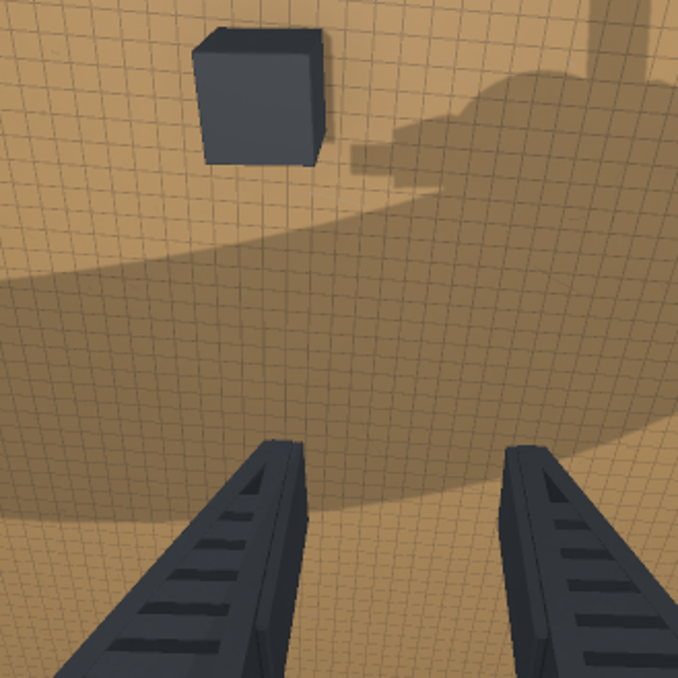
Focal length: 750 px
Please identify which of point (334, 161) and the cube at (260, 95) is nearest the camera.
The cube at (260, 95)
What's the range from the camera to point (545, 93)? Give it in inches.
12.4in
Tell me if point (306, 639) is beyond 30in from the camera. True or false?
False
please estimate depth for point (637, 489)
Give it in inches.
17.3in
Is point (668, 260) out past 10in from the camera? True or false?
True
Any idea how far point (545, 93) is from point (306, 639)? Give it in inches.
16.0in
Measure how far point (213, 77) and the cube at (260, 95) are from each other. Give it in inches.
0.7in
Point (334, 161) is how far from point (477, 130)? Give it in inches.
2.6in
